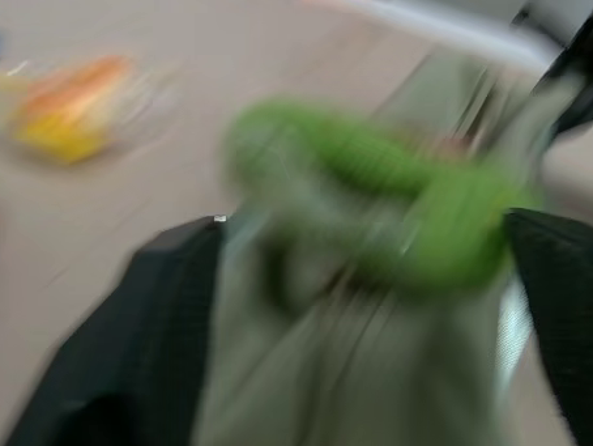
How far back from the lens is point column 4, row 58? (in mm) 456 millimetres
Point column 361, row 323 — depth? (in mm) 119 millimetres
Quick one: depth of point column 281, row 127? (in mm) 117 millimetres
Depth estimate for point column 20, row 132, please. (in mm) 337 millimetres
Between point column 123, row 285 and point column 13, row 128, which is further from where the shot was taken? point column 13, row 128
